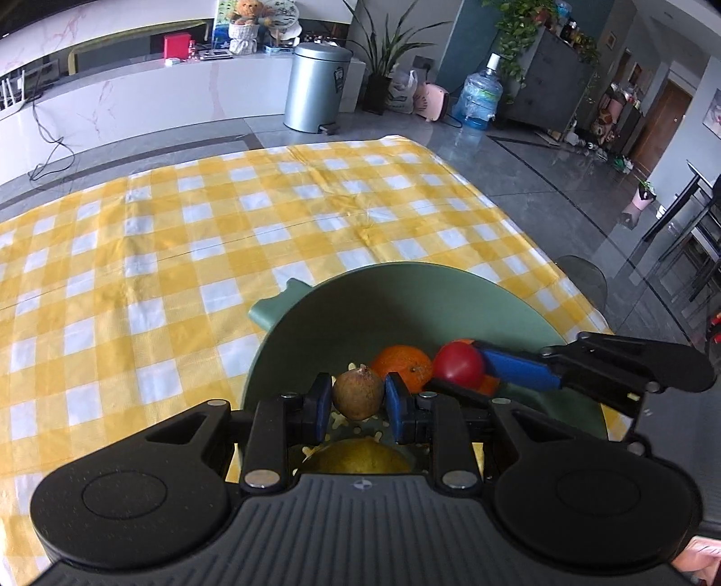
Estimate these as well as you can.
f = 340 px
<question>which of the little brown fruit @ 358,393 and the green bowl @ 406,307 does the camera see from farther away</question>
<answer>The green bowl.</answer>
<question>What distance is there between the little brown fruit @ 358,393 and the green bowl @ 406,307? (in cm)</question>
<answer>9.2 centimeters.</answer>
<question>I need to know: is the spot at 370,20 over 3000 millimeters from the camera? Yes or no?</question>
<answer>No.</answer>
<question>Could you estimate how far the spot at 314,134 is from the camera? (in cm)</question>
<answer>137.8 centimeters.</answer>
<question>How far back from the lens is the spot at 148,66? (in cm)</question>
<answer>96.6 centimeters.</answer>
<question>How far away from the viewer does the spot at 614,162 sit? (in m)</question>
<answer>3.355 meters.</answer>
